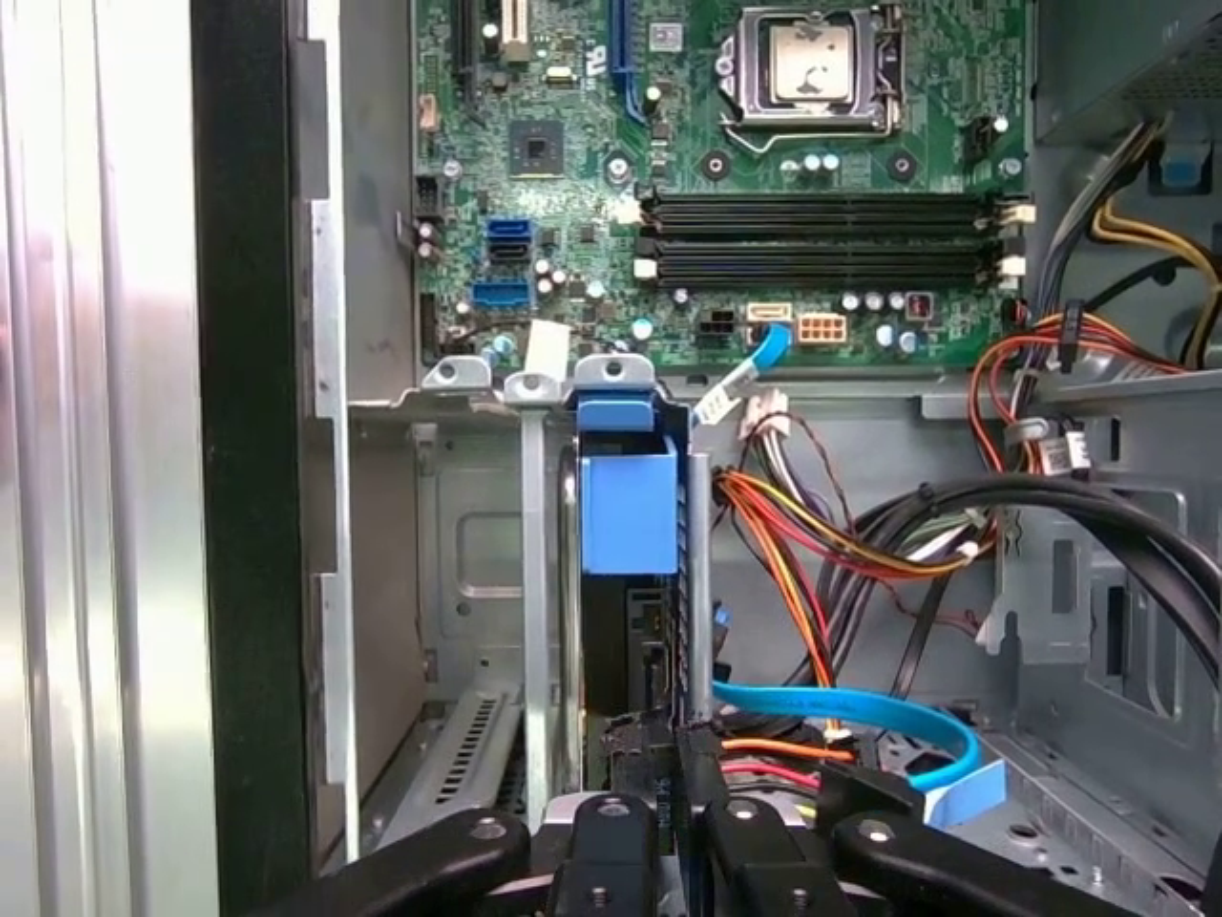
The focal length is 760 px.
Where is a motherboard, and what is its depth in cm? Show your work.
Position in the image: (663, 176)
Endpoints: (415, 185), (1024, 185)
Size in the image = 1024 - 415 = 609 px
True size ~ 25.0 cm
Depth = focal length * true size / size in the image = 760 * 25.0 / 609 = 31.2 cm
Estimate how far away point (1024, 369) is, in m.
0.299
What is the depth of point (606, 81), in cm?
30.8
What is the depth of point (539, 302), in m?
0.310
